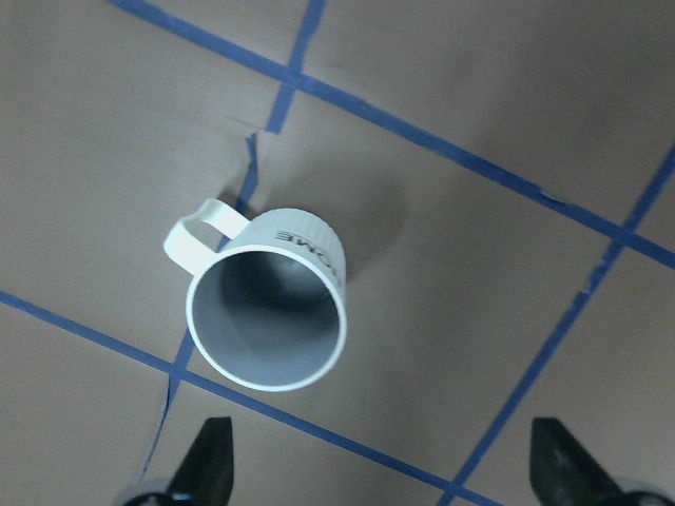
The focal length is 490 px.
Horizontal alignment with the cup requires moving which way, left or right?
left
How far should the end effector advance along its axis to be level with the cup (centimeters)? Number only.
17.9
